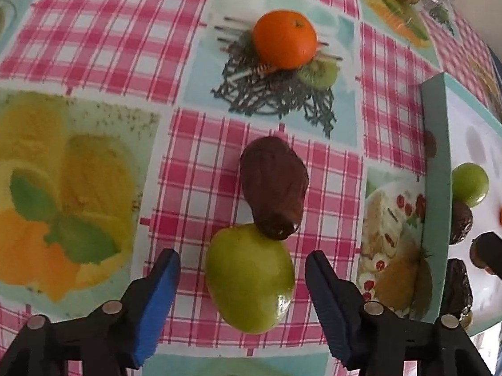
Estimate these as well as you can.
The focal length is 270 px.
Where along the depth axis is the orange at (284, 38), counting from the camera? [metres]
about 0.134m

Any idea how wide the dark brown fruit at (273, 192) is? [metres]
about 0.030m

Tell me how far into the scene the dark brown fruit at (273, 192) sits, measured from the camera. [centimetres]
about 10.5cm

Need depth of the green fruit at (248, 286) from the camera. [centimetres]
about 10.1cm

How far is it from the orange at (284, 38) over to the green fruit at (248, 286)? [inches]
about 4.9in

